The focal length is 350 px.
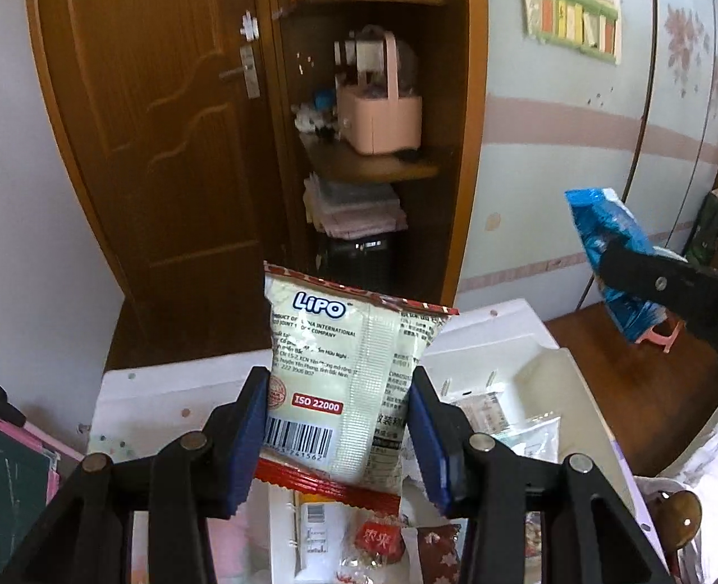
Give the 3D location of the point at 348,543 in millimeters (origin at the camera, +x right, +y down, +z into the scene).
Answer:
(-4, 224, 249)

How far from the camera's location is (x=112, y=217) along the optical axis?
3.792 feet

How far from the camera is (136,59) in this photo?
31.68 inches

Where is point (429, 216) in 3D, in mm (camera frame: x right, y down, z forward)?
(199, -209, 936)

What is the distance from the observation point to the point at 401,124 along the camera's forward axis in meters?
0.792

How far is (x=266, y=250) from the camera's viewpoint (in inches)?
58.82

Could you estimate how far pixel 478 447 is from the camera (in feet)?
0.230

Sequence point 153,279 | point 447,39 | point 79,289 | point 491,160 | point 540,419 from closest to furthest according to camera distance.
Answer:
point 540,419
point 447,39
point 491,160
point 79,289
point 153,279

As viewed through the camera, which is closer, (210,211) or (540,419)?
(540,419)

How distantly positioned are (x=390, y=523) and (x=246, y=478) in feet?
0.839

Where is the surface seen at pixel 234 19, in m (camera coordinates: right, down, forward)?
(-0.396, -0.917, 0.836)

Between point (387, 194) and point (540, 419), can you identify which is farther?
point (387, 194)

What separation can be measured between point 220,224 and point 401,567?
1.376 m

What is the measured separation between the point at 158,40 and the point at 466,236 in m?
1.192

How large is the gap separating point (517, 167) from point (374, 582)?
0.888 m

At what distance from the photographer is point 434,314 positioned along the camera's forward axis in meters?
0.113

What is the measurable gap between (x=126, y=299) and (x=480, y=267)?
1.545 m

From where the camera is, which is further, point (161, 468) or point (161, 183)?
point (161, 183)

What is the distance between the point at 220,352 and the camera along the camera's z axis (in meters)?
1.276

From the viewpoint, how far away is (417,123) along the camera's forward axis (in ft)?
2.633

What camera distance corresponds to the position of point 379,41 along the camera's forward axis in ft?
2.141

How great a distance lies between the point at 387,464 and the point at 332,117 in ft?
3.606

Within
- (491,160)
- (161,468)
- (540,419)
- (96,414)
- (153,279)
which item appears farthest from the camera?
(153,279)
